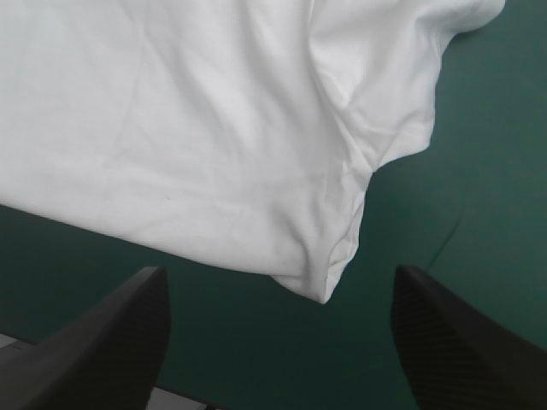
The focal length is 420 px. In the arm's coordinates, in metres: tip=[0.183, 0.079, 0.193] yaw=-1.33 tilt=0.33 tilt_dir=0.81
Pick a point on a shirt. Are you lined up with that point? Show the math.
Shirt: at (214, 128)
Spot straight below the gripper: (309, 229)
Offset right in the image ≈ -0.056 m
Offset up in the image ≈ 0.054 m
Image right, in the arm's axes = (cos(yaw), sin(yaw)) = (cos(-1.33), sin(-1.33)) = (0.238, -0.971)
Image up, in the arm's axes = (-sin(yaw), cos(yaw)) = (0.971, 0.238)
Move = offset right * image right + offset up * image up = -0.056 * (0.238, -0.971) + 0.054 * (0.971, 0.238) = (0.039, 0.067) m
Target = tip + move = (0.183, 0.079) + (0.039, 0.067) = (0.222, 0.146) m
Distance to move = sqrt(0.039^2 + 0.067^2) = 0.078 m
Lined up (within 0.02 m)? 0.078 >= 0.02, so no
